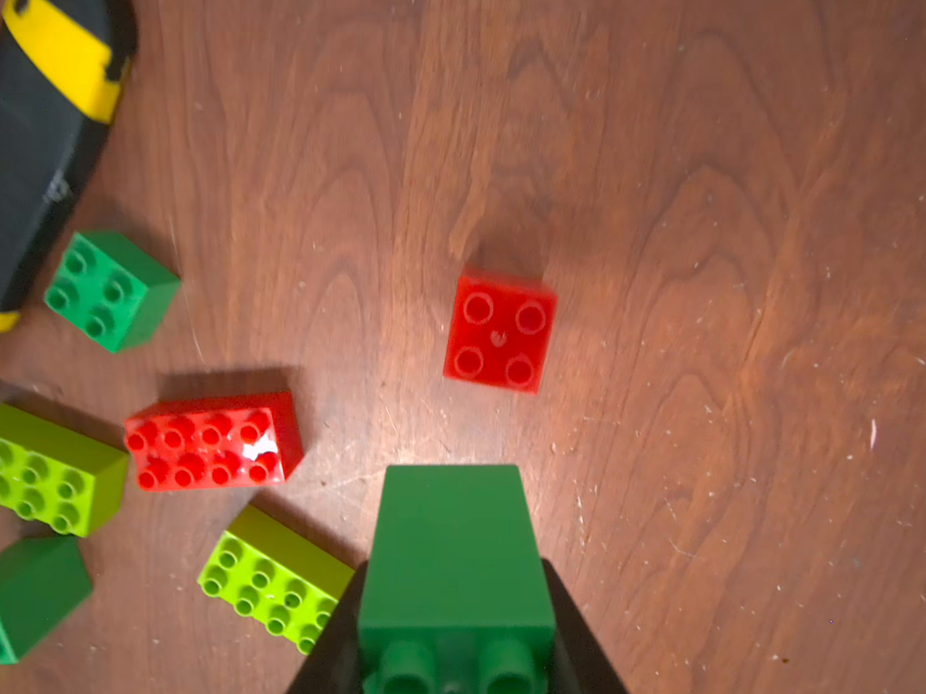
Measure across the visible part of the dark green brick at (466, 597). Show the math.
Physical size ≈ 3.1 cm
Edge pixels: (362, 597), (550, 597)
Size in pixels = 550 − 362 = 188 px
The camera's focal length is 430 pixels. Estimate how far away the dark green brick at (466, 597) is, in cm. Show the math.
Depth = focal length × physical size ÷ size in pixels = 430 × 3.1 ÷ 188 = 7.1 cm
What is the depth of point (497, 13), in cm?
15.1
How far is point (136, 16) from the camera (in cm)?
15.5
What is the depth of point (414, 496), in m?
0.088
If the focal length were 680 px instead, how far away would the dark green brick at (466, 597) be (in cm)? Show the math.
Depth = focal length × physical size ÷ size in pixels = 680 × 3.1 ÷ 188 = 11.2 cm
